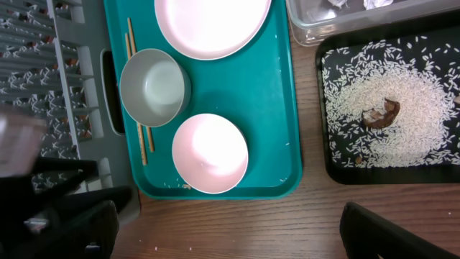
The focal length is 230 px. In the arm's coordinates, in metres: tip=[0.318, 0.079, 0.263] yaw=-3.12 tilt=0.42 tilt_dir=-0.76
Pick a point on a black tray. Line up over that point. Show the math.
Black tray: pixel (440, 24)
Spot straight below the gripper: (282, 128)
Offset right in the picture ≈ 0.176 m
Offset up in the picture ≈ 0.132 m
Picture right, in the arm's axes = (cos(yaw), sin(yaw)) = (cos(-3.12), sin(-3.12)) = (-1.000, -0.022)
Picture up, in the arm's axes = (-sin(yaw), cos(yaw)) = (0.022, -1.000)
Move = offset right × picture right + offset up × picture up = 0.176 × (-1.000, -0.022) + 0.132 × (0.022, -1.000) = (-0.173, -0.136) m
Goal = tip + move = (0.318, 0.079) + (-0.173, -0.136) = (0.145, -0.057) m
Length of the move = √((-0.173)² + (-0.136)²) = 0.220 m
Lined up to begin with (within 0.02 m)? 0.220 ≥ 0.02, so no
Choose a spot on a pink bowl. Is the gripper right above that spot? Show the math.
Pink bowl: pixel (210, 147)
Spot straight below the gripper: (282, 128)
Offset right in the picture ≈ -0.116 m
Offset up in the picture ≈ -0.038 m
Picture right, in the arm's axes = (cos(yaw), sin(yaw)) = (cos(-3.12), sin(-3.12)) = (-1.000, -0.022)
Picture up, in the arm's axes = (-sin(yaw), cos(yaw)) = (0.022, -1.000)
Move = offset right × picture right + offset up × picture up = -0.116 × (-1.000, -0.022) + (-0.038) × (0.022, -1.000) = (0.115, 0.041) m
Goal = tip + move = (0.318, 0.079) + (0.115, 0.041) = (0.433, 0.120) m
Length of the move = √(0.115² + 0.041²) = 0.122 m
Lined up (within 0.02 m)? 0.122 ≥ 0.02, so no
